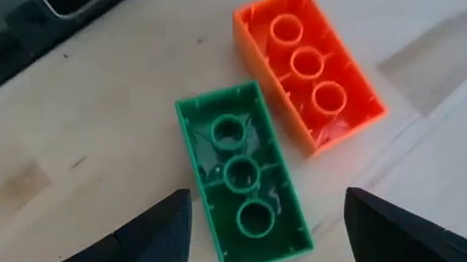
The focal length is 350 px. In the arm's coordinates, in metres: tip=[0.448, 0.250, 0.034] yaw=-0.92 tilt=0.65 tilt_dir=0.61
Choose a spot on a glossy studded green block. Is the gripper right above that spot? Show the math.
Glossy studded green block: at (259, 231)
Spot straight below the gripper: (266, 207)
Error right in the picture ≈ -0.002 m
Error up in the picture ≈ -0.008 m
Picture right, in the arm's axes = (cos(yaw), sin(yaw)) = (cos(-0.92), sin(-0.92)) = (0.606, -0.796)
Picture up, in the arm's axes = (-sin(yaw), cos(yaw)) = (0.796, 0.606)
Move = error right × picture right + error up × picture up = -0.002 × (0.606, -0.796) + (-0.008) × (0.796, 0.606) = (-0.008, -0.003) m
New position = tip + move = (0.448, 0.250) + (-0.008, -0.003) = (0.440, 0.247) m
Length of the move = √((-0.008)² + (-0.003)²) = 0.009 m
Lined up (within 0.02 m)? 0.009 < 0.02, so yes
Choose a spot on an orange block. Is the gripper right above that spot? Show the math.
Orange block: at (316, 87)
Spot straight below the gripper: (266, 207)
Error right in the picture ≈ 0.020 m
Error up in the picture ≈ 0.045 m
Picture right, in the arm's axes = (cos(yaw), sin(yaw)) = (cos(-0.92), sin(-0.92)) = (0.606, -0.796)
Picture up, in the arm's axes = (-sin(yaw), cos(yaw)) = (0.796, 0.606)
Move = error right × picture right + error up × picture up = 0.020 × (0.606, -0.796) + 0.045 × (0.796, 0.606) = (0.048, 0.011) m
New position = tip + move = (0.448, 0.250) + (0.048, 0.011) = (0.496, 0.261) m
Length of the move = √(0.048² + 0.011²) = 0.049 m
Lined up (within 0.02 m)? 0.049 ≥ 0.02, so no
